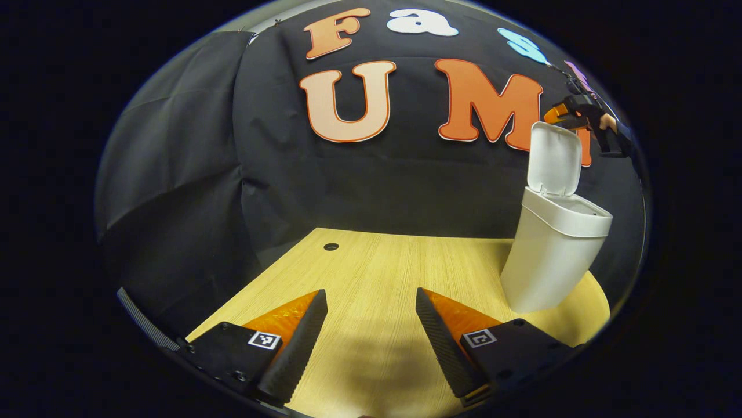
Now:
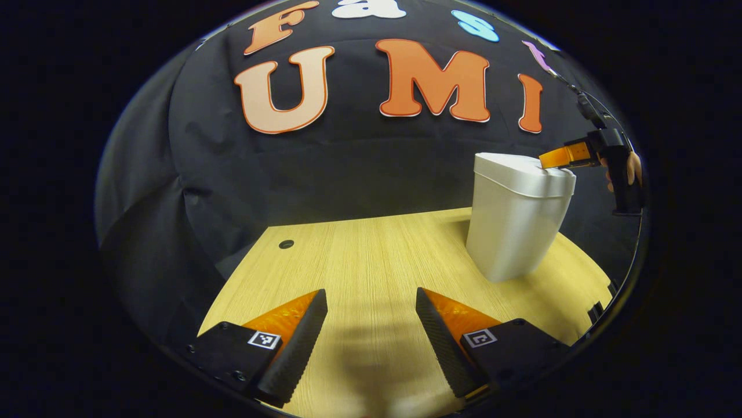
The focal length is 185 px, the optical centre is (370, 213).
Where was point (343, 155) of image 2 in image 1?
[401, 172]
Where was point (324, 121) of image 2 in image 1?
[385, 136]
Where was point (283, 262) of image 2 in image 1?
[324, 263]
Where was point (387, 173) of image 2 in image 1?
[440, 194]
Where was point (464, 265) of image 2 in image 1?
[494, 293]
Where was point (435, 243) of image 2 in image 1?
[472, 268]
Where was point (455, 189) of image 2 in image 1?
[502, 219]
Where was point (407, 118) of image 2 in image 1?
[464, 143]
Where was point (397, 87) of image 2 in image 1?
[456, 111]
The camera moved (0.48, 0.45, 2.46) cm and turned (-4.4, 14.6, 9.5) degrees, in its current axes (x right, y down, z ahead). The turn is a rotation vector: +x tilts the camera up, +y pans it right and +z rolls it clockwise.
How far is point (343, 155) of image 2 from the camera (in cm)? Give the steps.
Match in image 1: (401, 172)
Lens distortion: too large to triangulate
Depth ~ 49.3 cm
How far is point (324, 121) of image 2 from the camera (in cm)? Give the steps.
Match in image 1: (385, 136)
Lens distortion: too large to triangulate
Depth ~ 42.6 cm
